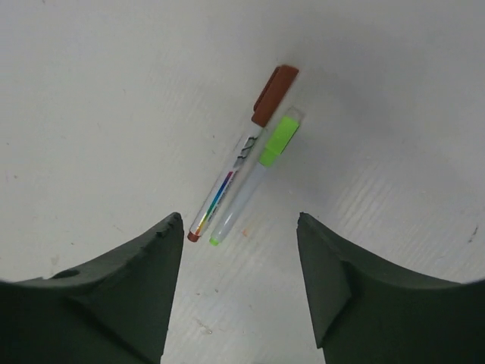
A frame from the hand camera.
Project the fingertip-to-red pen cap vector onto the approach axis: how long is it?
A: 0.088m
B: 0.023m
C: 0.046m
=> A
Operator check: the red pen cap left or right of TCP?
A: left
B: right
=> B
